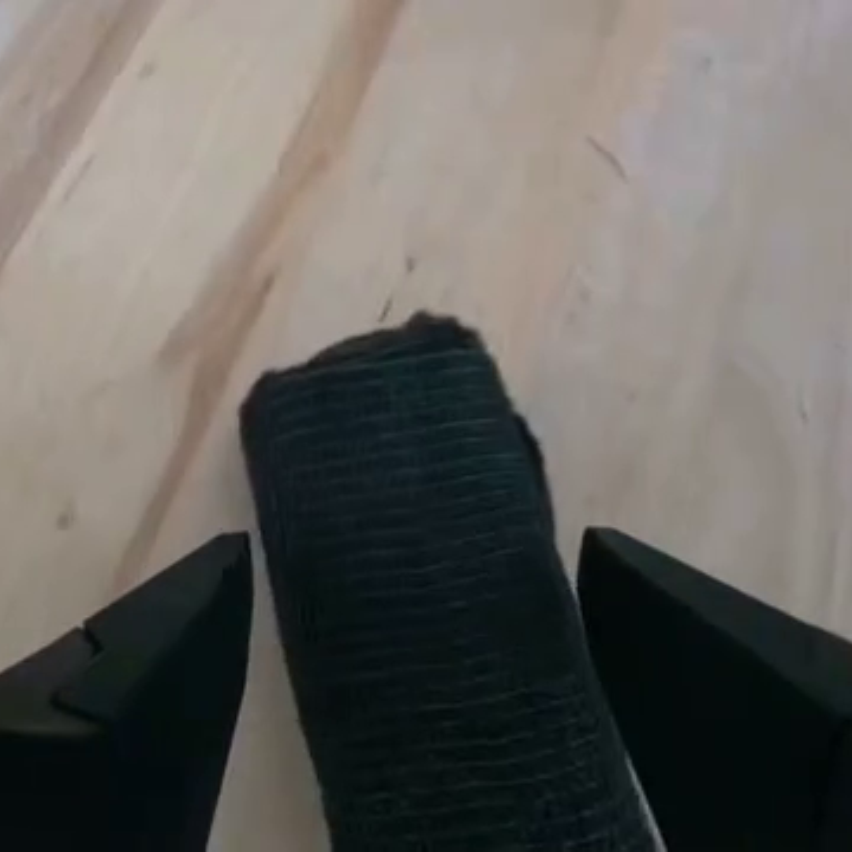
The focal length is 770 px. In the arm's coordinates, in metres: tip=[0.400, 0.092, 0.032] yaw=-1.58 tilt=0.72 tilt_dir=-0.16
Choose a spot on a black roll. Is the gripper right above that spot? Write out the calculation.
Black roll: pixel (420, 592)
Where the gripper would land: (412, 558)
Gap right in the image: about -0.001 m
Gap up in the image: about -0.006 m
Image right, in the arm's axes = (cos(yaw), sin(yaw)) = (cos(-1.58), sin(-1.58)) = (-0.009, -1.000)
Image up, in the arm's axes = (-sin(yaw), cos(yaw)) = (1.000, -0.009)
Move = gap right * image right + gap up * image up = -0.001 * (-0.009, -1.000) + (-0.006) * (1.000, -0.009) = (-0.006, 0.001) m
New position = tip + move = (0.400, 0.092) + (-0.006, 0.001) = (0.394, 0.093) m
Length of the move = sqrt((-0.006)^2 + 0.001^2) = 0.006 m
Lined up (within 0.02 m)? 0.006 < 0.02, so yes
